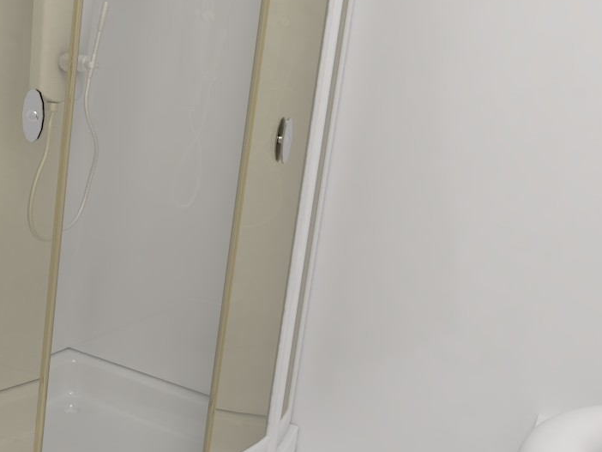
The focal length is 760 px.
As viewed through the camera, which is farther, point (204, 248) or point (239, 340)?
point (204, 248)

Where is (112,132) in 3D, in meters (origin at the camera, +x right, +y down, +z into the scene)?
(-0.62, -0.31, 2.46)

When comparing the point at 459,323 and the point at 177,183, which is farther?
the point at 177,183

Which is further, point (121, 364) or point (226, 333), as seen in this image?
point (121, 364)

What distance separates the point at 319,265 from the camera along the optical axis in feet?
7.35

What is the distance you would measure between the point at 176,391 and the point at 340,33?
1.23 meters

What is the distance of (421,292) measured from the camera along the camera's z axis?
2.13 m

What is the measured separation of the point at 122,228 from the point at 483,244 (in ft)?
3.81

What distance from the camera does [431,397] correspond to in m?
2.16

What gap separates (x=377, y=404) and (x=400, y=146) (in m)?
0.75

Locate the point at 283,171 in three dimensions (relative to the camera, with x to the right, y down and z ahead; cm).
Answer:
(-4, -13, 184)

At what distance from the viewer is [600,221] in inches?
76.0

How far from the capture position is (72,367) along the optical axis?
2563 millimetres

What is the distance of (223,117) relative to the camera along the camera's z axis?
2.29 metres

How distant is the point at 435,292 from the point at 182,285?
0.81 metres

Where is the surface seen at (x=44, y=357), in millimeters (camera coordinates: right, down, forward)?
(-558, 285, 1635)

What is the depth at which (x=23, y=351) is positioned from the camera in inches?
64.4

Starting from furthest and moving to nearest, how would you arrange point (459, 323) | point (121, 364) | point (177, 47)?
point (121, 364) > point (177, 47) > point (459, 323)

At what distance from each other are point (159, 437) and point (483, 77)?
57.1 inches

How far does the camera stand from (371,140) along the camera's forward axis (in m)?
2.13

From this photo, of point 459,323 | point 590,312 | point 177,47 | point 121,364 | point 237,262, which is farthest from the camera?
point 121,364

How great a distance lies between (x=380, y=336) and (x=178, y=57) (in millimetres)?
1040

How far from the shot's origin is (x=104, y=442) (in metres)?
2.31
